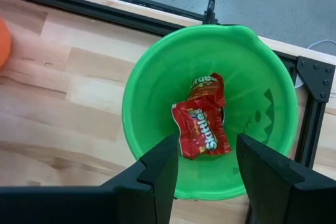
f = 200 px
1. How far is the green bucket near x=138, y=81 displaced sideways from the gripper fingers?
left: 64 mm
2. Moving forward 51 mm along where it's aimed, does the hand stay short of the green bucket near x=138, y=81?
yes
